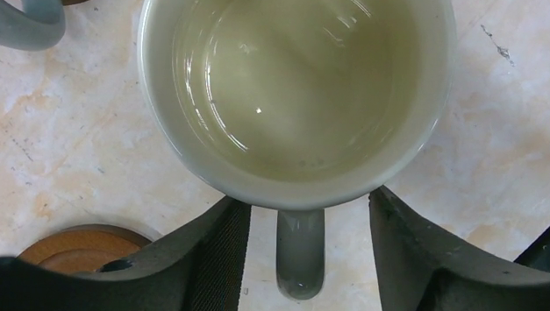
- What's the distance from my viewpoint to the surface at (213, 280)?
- roughly 9.4 centimetres
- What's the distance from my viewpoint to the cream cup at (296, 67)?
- roughly 13.0 centimetres
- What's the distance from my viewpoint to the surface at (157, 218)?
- roughly 21.7 centimetres
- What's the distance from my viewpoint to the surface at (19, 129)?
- roughly 22.1 centimetres
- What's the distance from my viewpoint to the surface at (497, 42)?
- roughly 18.5 centimetres
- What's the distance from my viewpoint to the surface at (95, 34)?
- roughly 21.0 centimetres
